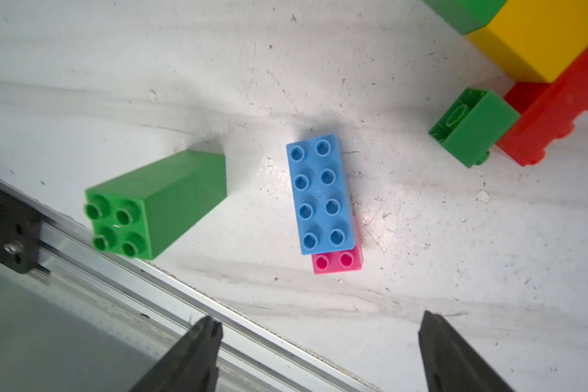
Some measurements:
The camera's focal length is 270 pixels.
If the green cube located at (142, 208) stays put, which way does the blue brick located at (318, 175) go to reach it, right or left? left
Suppose the gripper extends 4cm forward. Do the fingertips end up beyond the point level with the blue brick located at (318, 175)? True or false? false
